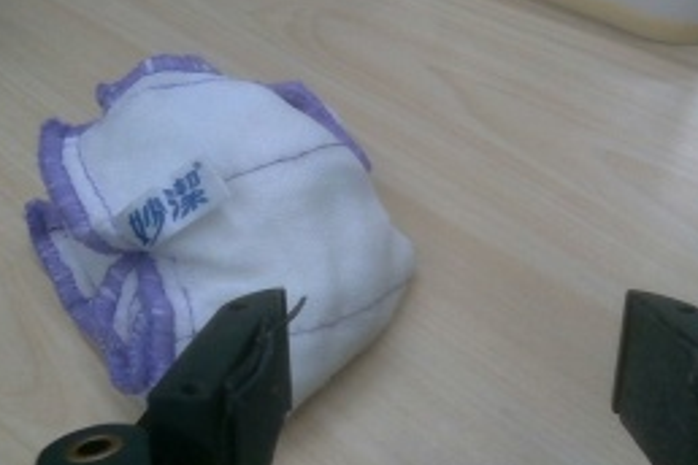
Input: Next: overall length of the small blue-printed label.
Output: 2.6 cm
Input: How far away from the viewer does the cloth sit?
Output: 13.9 cm
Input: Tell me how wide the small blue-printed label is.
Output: 1.0 cm
